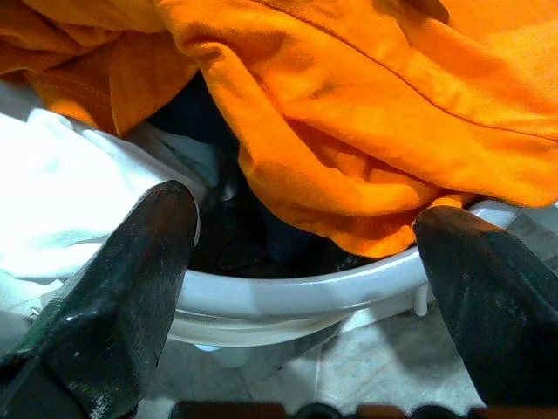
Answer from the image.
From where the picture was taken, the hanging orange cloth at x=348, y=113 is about 12.9 cm away.
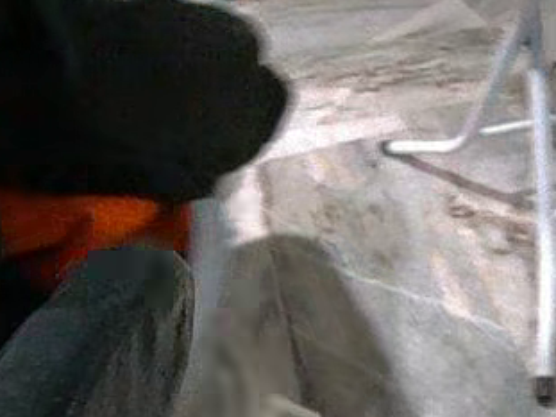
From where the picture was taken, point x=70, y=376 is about 6.7 cm away.
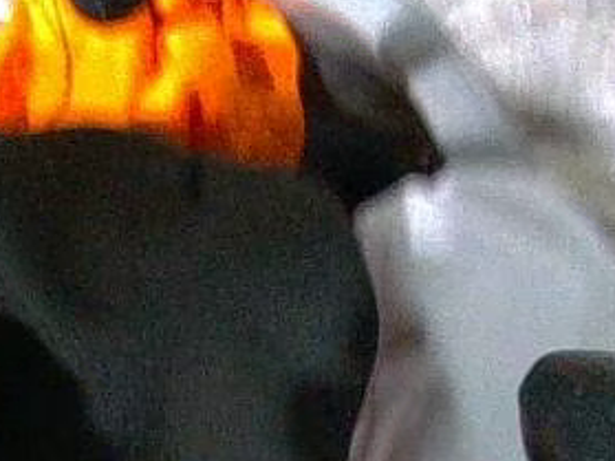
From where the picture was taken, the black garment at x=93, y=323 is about 10.8 cm away.
